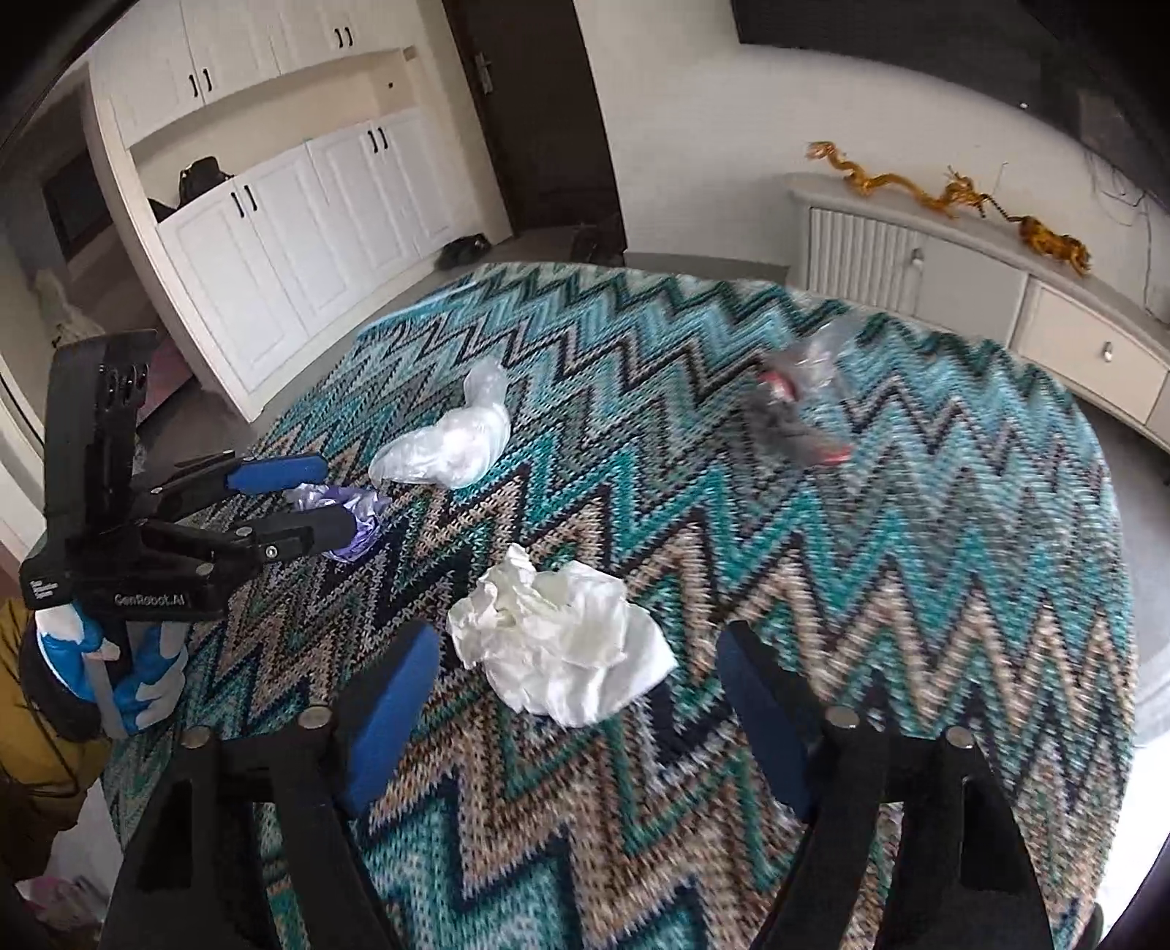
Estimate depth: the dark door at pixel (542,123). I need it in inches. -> 62.4 in.
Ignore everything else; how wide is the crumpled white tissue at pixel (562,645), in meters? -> 0.064 m.
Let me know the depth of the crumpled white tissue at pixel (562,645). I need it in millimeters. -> 134 mm.
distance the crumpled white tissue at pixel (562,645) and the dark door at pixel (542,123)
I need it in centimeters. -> 241.4 cm.
